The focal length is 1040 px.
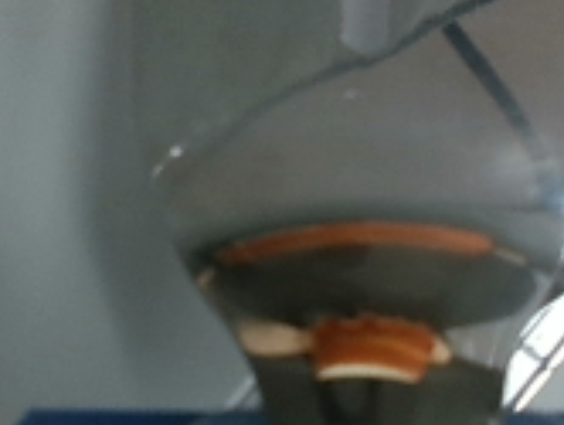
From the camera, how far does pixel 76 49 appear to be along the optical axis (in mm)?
145

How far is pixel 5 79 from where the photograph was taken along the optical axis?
0.145m

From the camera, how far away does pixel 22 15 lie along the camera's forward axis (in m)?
0.147

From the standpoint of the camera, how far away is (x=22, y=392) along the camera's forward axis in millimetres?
138

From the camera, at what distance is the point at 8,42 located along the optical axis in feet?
0.480

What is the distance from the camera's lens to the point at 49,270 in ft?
0.460

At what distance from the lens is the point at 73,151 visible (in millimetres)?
143

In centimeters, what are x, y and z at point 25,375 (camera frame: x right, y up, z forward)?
(-3.4, -2.2, 13.9)

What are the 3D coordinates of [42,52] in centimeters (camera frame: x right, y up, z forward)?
(-3.3, 2.2, 14.6)

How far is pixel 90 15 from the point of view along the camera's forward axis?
0.146m

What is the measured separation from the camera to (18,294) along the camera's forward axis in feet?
0.459

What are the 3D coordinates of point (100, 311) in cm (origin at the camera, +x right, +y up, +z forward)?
(-2.5, -1.3, 14.0)
